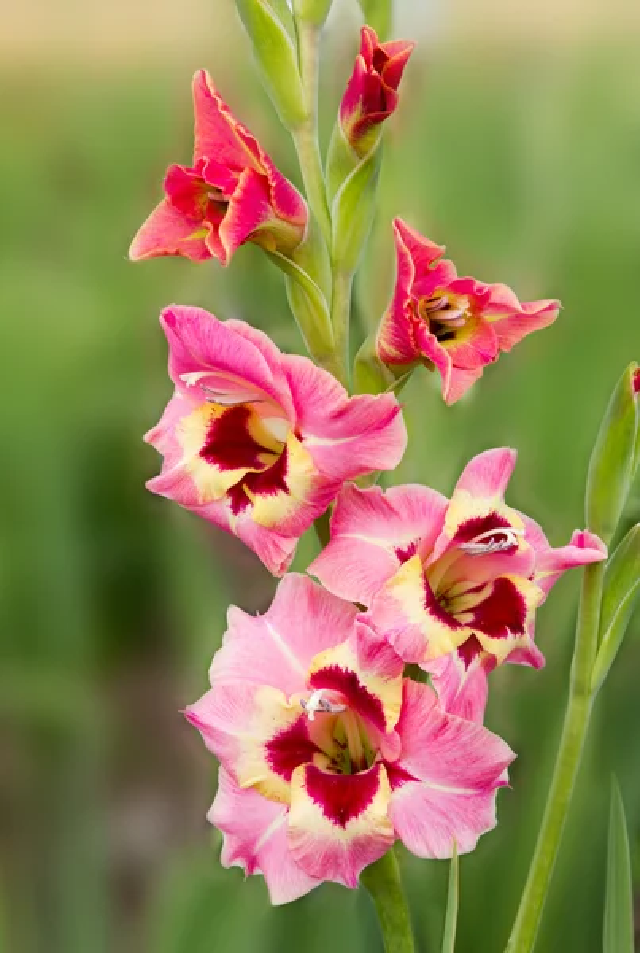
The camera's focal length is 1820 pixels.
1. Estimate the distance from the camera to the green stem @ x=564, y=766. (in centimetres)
approx. 56.1 centimeters
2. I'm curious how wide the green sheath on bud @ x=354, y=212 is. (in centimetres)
approx. 1.2 centimeters
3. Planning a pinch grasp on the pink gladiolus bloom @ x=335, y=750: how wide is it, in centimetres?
approx. 8.8 centimeters
